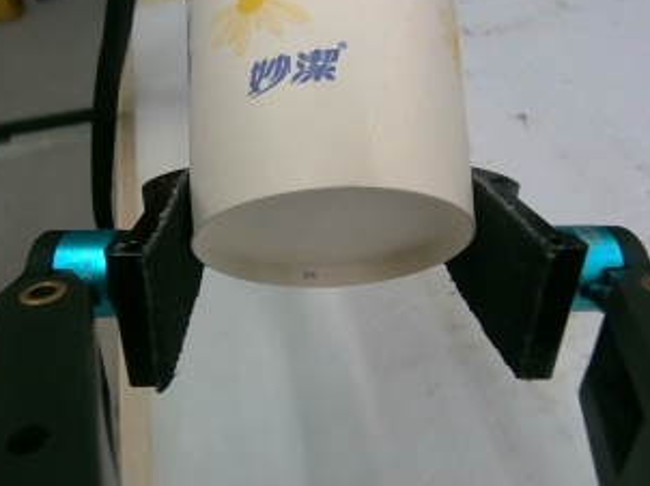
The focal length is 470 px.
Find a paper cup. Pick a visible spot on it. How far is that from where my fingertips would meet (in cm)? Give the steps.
Where the fingertips would meet: at (324, 254), depth ≈ 11.2 cm
Paper cup: at (330, 179), depth ≈ 7.2 cm
Forward = object depth - fingertip depth = 7.2 - 11.2 = -4.0 cm
Right of the fingertips ≈ -0.2 cm
Down from the fingertips ≈ -1.4 cm
Distance = sqrt(forward^2 + right^2 + down^2) = sqrt((-4.0)^2 + (-0.2)^2 + (-1.4)^2) = 4.2 cm
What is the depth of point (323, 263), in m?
0.10
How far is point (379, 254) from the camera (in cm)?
10.1
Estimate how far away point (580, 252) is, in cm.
7.5
